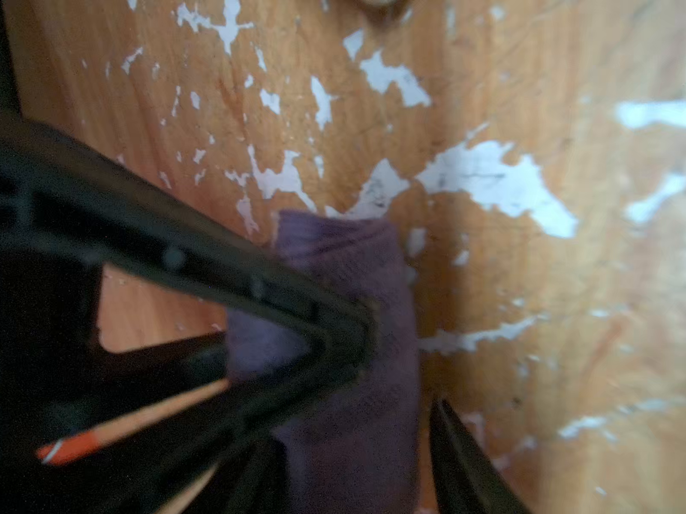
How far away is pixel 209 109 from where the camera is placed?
0.119m

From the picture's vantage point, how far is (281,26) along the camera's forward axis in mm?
89

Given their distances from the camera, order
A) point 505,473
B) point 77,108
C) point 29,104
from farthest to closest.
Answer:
point 29,104, point 77,108, point 505,473

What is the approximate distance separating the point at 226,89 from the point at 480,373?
0.131 m

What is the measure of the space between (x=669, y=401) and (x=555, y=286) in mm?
34

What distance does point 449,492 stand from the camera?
2.42 inches

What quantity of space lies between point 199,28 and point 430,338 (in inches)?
5.36

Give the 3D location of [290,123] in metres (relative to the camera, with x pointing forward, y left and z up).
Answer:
(0.099, 0.018, 0.043)

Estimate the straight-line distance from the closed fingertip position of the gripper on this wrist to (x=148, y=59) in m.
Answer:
0.165

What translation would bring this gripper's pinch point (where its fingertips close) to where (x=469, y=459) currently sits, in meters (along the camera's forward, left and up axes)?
(-0.029, -0.027, 0.004)

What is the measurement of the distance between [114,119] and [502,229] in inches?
8.02

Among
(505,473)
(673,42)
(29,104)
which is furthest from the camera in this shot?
(29,104)

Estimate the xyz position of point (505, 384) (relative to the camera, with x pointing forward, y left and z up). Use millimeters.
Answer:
(86, -49, -36)

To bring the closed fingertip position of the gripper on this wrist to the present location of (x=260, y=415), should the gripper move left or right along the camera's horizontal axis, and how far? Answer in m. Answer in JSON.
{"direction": "left", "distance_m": 0.021}

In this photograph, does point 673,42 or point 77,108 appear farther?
point 77,108

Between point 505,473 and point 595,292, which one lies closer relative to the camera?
point 595,292

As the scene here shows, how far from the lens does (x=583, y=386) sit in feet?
0.243

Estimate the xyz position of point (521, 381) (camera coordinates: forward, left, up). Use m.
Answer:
(0.083, -0.052, -0.034)

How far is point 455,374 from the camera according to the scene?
9.4cm

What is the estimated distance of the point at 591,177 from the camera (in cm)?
6.1

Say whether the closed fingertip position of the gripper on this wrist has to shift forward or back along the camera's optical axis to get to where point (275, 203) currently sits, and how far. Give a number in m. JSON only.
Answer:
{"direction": "forward", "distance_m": 0.019}

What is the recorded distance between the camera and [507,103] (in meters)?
0.065

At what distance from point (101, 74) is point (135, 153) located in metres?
0.042

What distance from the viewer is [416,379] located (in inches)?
3.58

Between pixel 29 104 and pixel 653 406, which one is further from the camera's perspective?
pixel 29 104

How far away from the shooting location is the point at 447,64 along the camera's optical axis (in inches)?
2.70

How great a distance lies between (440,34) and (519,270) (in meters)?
0.058
